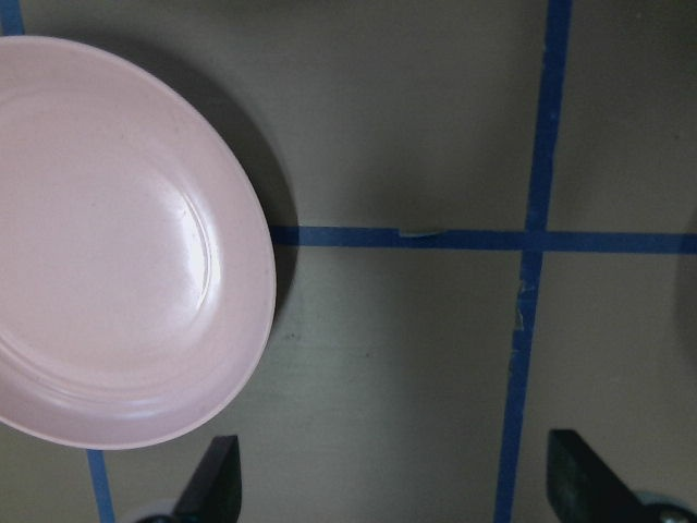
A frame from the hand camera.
Q: From the wrist camera, does the pink plate at x=138, y=277 show up left or right of the gripper?
(A) left
(B) right
A: (A)
Q: In the eye-in-hand camera, how far vertically is the pink plate at x=138, y=277 from the gripper's approach line?
(A) 3.9cm down
(B) 3.9cm up
A: (B)
Q: How far does the TCP still need to travel forward to reach the level of the pink plate at x=138, y=277?
(A) 10.3cm
(B) 17.7cm
(C) 6.0cm
A: (A)
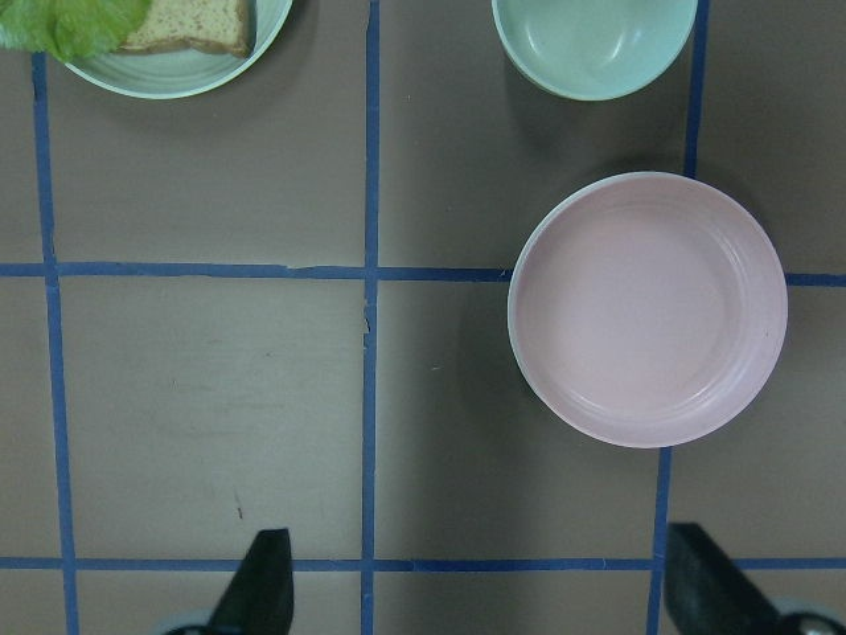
Q: From the wrist camera, does the cream plate at x=163, y=76 show up left or right of the gripper?
(A) left
(B) right
A: (A)
Q: In the eye-in-hand camera, how far vertically is the cream plate at x=163, y=76 from the gripper's approach line?
(A) 19.8cm down
(B) 19.8cm up
A: (B)
Q: How far does the TCP still need to travel forward to reach the level of the pink plate at x=648, y=294?
(A) 68.1cm
(B) 32.2cm
A: (B)
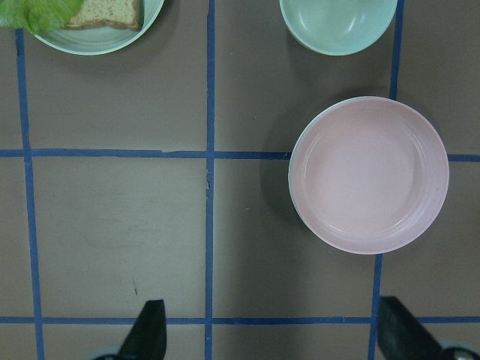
Q: From the wrist camera, does the pink plate at x=369, y=169 show up left or right of the gripper?
(A) left
(B) right
A: (B)
Q: In the eye-in-hand camera, how far vertically is the pink plate at x=369, y=169 from the gripper's approach line?
(A) 3.9cm down
(B) 3.9cm up
A: (B)
Q: How far does the TCP still need to travel forward to reach the level of the pink plate at x=369, y=169?
(A) 66.8cm
(B) 31.8cm
A: (B)
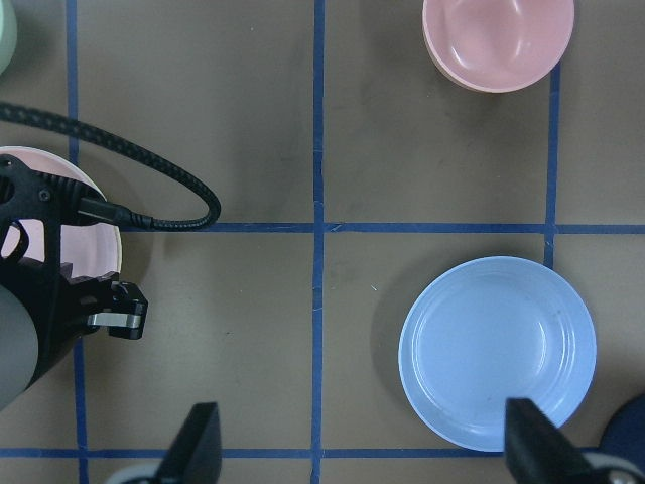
Q: From the wrist camera, does the blue plate at x=500, y=330 show up left or right of the gripper?
(A) left
(B) right
A: (B)
Q: In the eye-in-hand camera, how far vertically is the pink plate at x=491, y=45 from the gripper's approach line?
(A) 21.6cm down
(B) 21.6cm up
A: (B)
Q: How far does the TCP still need to travel forward to reach the level of the pink plate at x=491, y=45?
(A) 32.7cm
(B) 21.1cm
A: (A)
